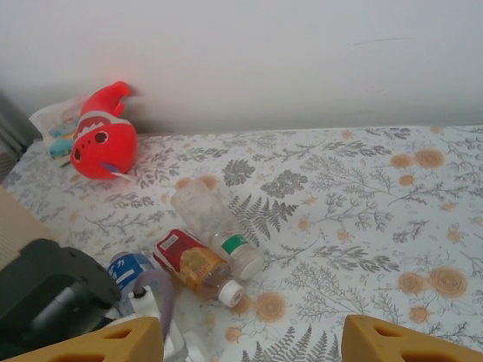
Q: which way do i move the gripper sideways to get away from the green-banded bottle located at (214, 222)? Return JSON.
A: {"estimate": "right"}
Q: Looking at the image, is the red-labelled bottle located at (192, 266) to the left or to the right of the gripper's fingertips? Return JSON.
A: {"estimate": "left"}
